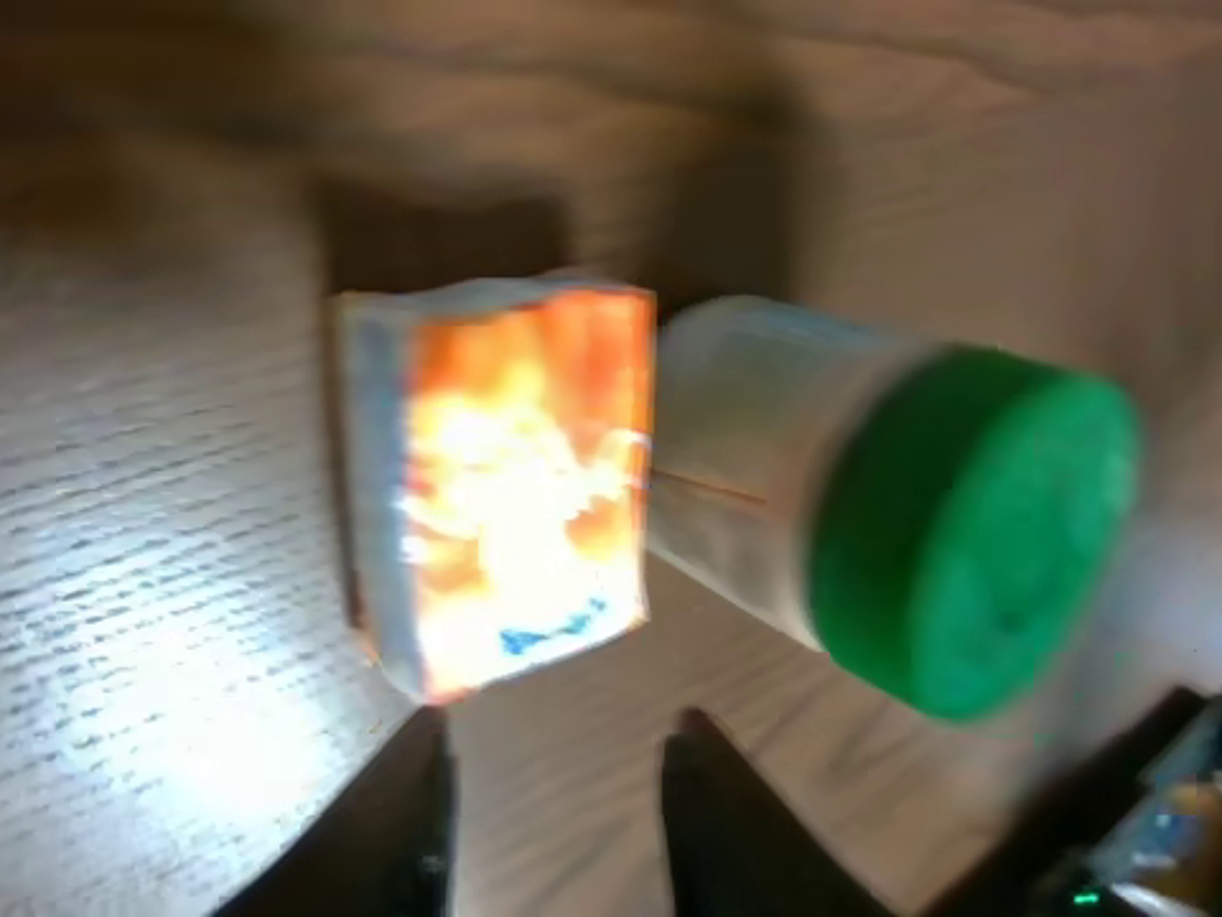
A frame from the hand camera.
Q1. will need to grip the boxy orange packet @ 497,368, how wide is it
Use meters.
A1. around 0.055 m

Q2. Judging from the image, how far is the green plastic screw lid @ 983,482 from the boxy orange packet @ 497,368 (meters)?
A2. around 0.079 m

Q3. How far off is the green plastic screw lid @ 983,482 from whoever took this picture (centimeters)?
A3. around 13.0 cm

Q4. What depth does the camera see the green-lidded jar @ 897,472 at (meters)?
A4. around 0.136 m

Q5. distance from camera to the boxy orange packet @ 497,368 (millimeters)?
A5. around 135 mm

